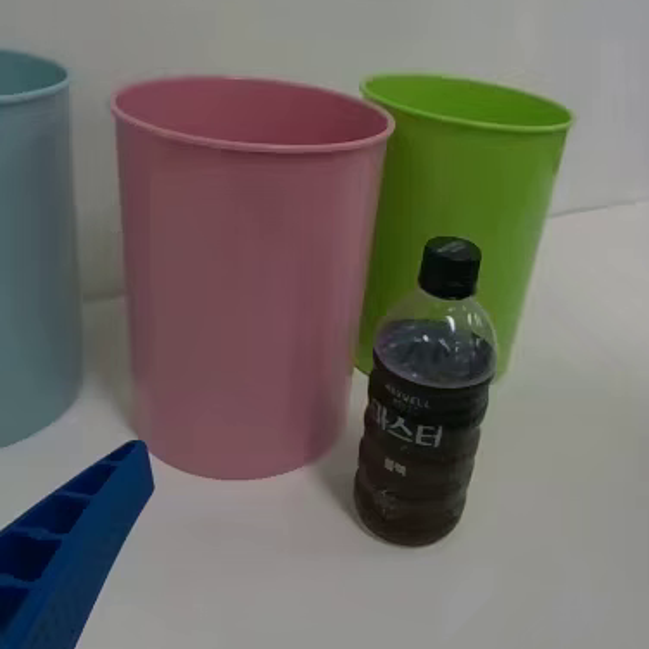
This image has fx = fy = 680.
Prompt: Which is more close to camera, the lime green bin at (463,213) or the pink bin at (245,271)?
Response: That's the pink bin.

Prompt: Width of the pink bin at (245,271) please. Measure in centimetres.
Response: Close to 14.2 cm.

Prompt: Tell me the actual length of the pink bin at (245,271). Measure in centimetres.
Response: My estimate is 26.8 cm.

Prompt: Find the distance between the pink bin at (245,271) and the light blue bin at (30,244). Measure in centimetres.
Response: It's about 13.5 cm.

